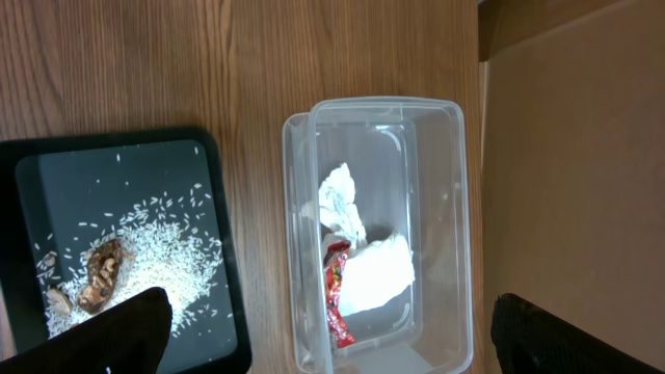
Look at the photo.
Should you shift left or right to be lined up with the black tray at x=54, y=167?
To center on the black tray at x=54, y=167, the arm must translate left.
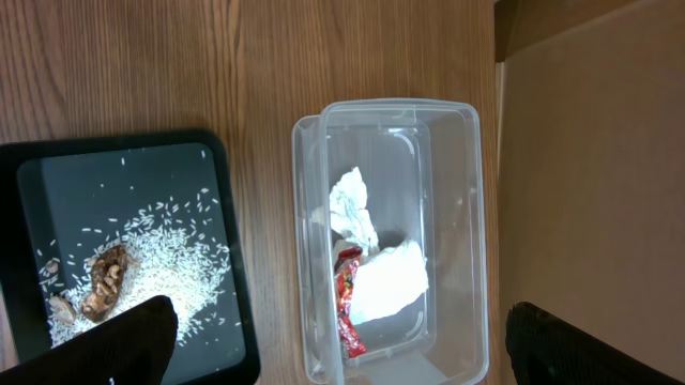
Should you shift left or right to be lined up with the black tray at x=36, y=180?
To center on the black tray at x=36, y=180, the arm must translate left.
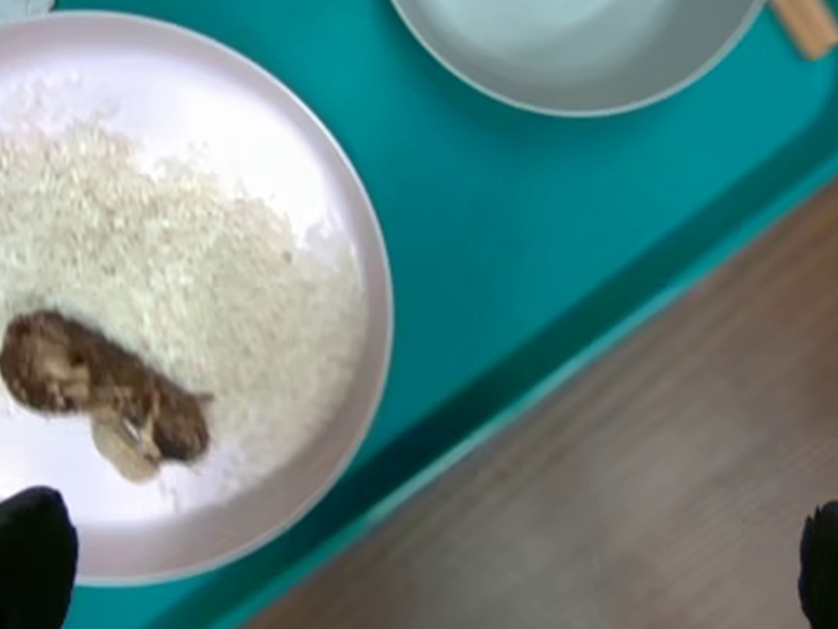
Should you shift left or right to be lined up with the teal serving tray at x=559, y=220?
To center on the teal serving tray at x=559, y=220, the arm must translate right.
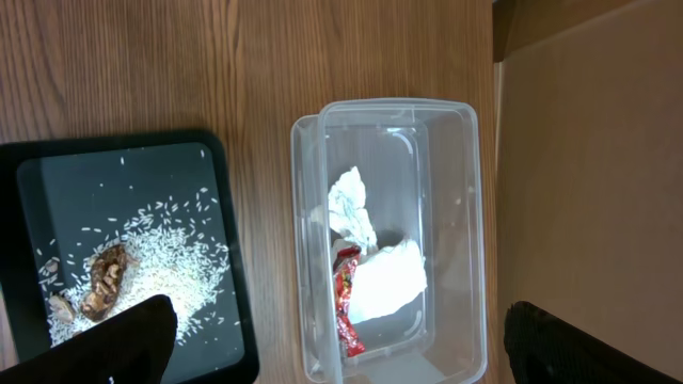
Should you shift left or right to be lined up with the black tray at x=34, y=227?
To center on the black tray at x=34, y=227, the arm must translate left.
